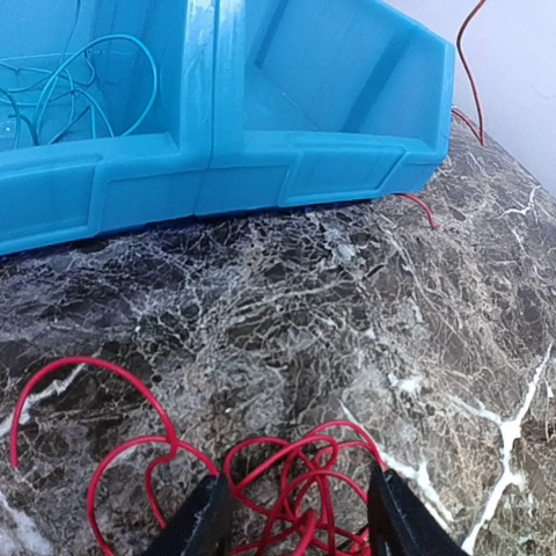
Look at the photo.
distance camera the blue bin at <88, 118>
0.204 metres
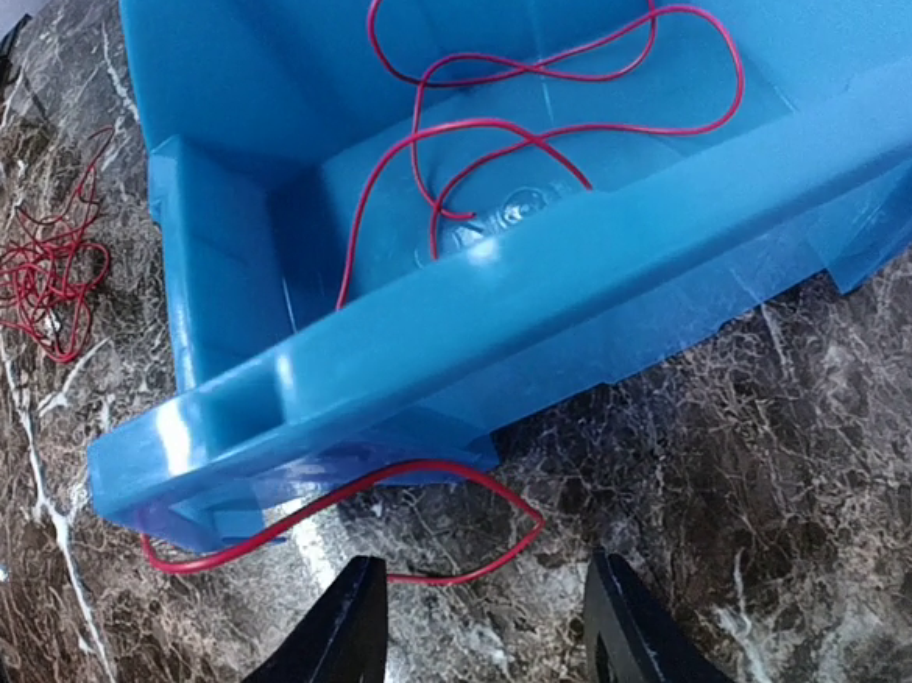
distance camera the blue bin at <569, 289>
0.052 metres
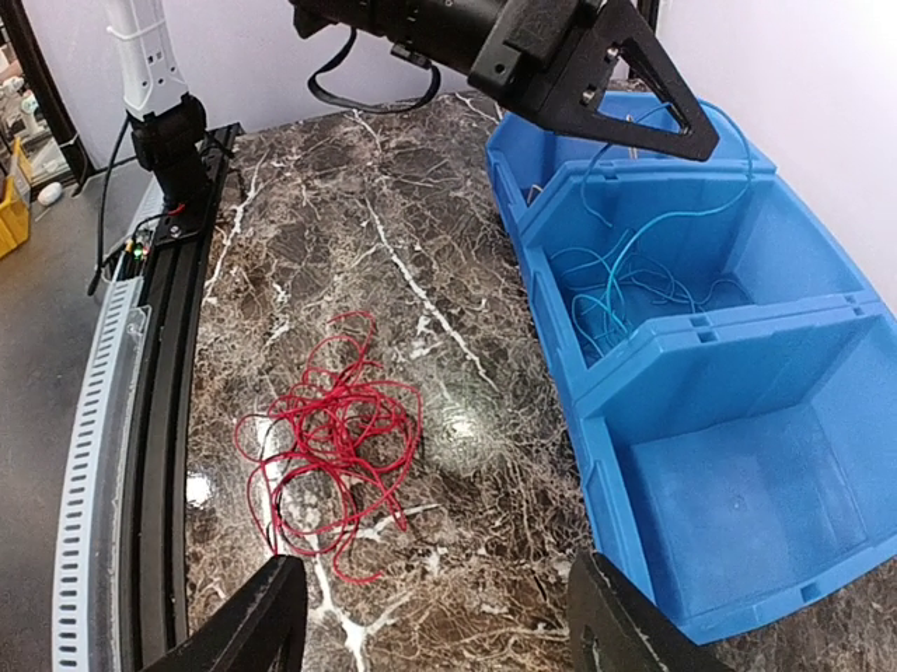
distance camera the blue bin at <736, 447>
0.297 metres
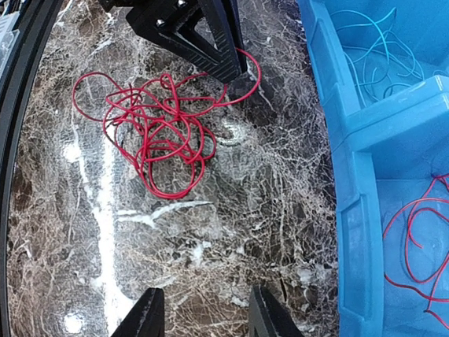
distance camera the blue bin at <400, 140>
0.131 metres
